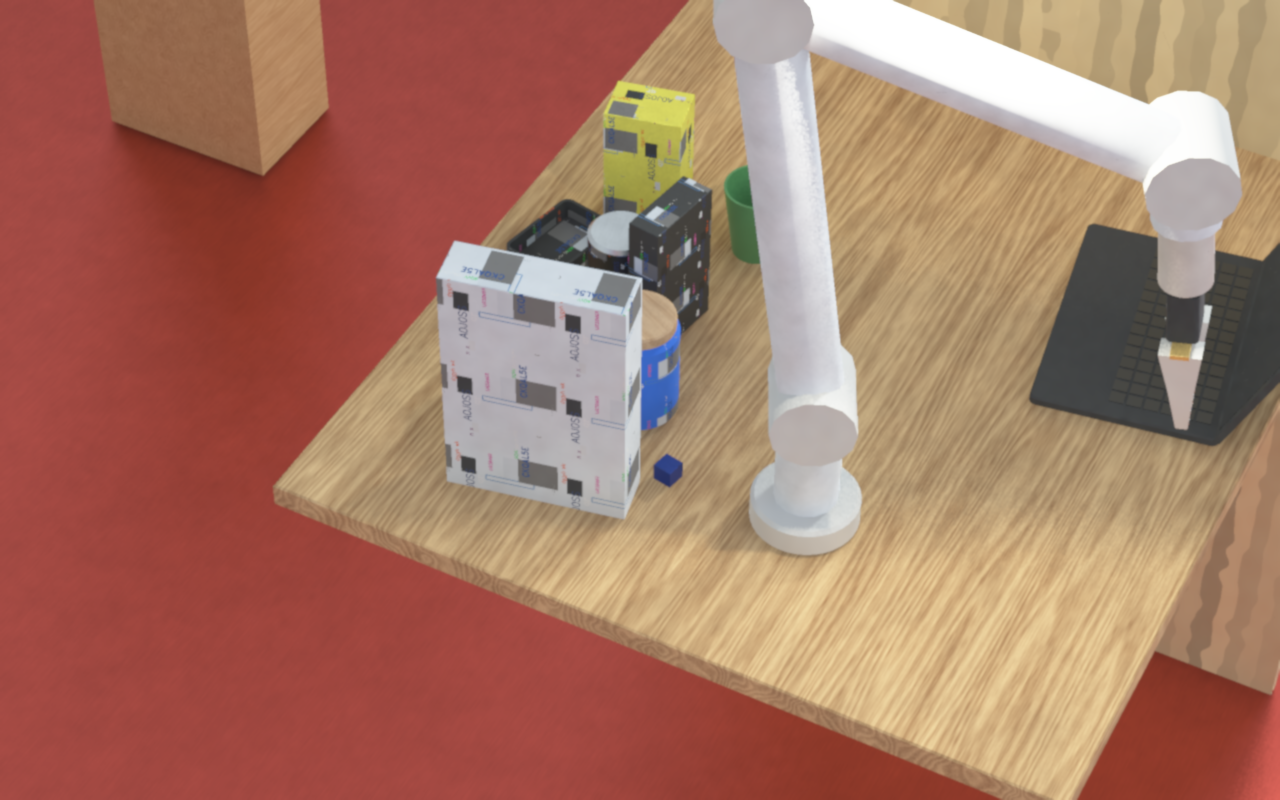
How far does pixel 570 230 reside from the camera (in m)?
3.32

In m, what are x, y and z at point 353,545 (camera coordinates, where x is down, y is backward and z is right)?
(0.212, -4.203, -0.417)

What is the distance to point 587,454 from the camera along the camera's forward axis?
2.95 m

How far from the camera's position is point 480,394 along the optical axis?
2.93 meters

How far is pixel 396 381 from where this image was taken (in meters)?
3.15

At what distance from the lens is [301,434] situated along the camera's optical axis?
4365mm

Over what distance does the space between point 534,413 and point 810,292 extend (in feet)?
1.14

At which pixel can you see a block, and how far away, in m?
(668,470), 3.023 m

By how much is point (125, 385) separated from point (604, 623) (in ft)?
5.65

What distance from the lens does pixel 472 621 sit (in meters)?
4.10

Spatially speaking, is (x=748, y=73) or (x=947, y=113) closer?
(x=748, y=73)

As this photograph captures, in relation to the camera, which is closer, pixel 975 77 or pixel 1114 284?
pixel 975 77

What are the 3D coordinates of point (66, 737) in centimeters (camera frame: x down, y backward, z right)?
(46.1, -394.5, -78.4)

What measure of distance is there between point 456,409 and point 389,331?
158.8cm

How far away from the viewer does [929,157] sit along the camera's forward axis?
3.43 metres

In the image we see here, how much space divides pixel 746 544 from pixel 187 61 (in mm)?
2040

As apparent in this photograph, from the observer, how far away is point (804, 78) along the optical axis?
2581 mm
